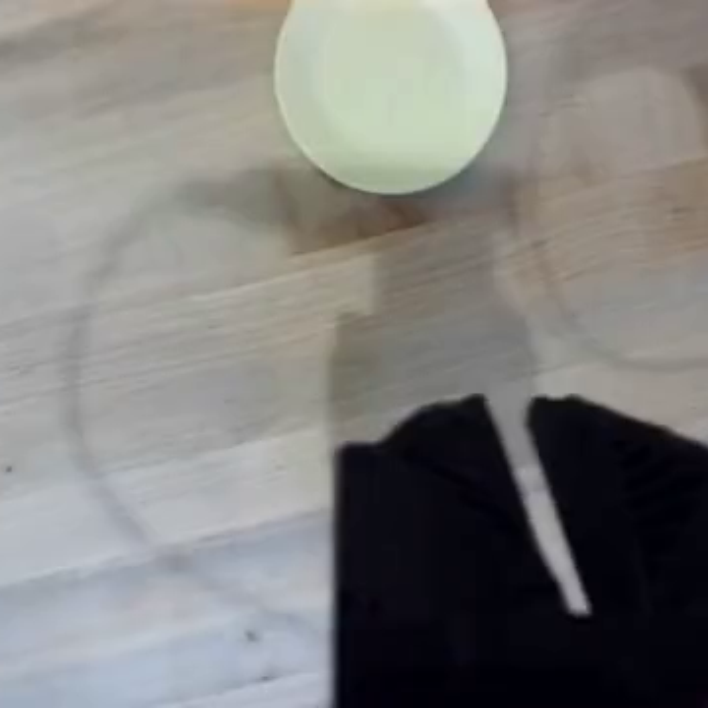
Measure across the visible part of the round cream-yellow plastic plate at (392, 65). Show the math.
Real size: about 11.3 cm
Edge pixels: (278, 97), (504, 97)
Size in pixels = 504 - 278 = 226 px
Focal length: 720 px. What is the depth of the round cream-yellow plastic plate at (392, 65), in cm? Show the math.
Distance = focal length * real size / size in pixels = 720 * 11.3 / 226 = 36.0 cm
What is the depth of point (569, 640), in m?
0.11
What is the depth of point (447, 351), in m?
0.38
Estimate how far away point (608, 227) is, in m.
0.38
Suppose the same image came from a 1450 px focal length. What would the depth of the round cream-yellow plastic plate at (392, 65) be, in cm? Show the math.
Distance = focal length * real size / size in pixels = 1450 * 11.3 / 226 = 72.5 cm
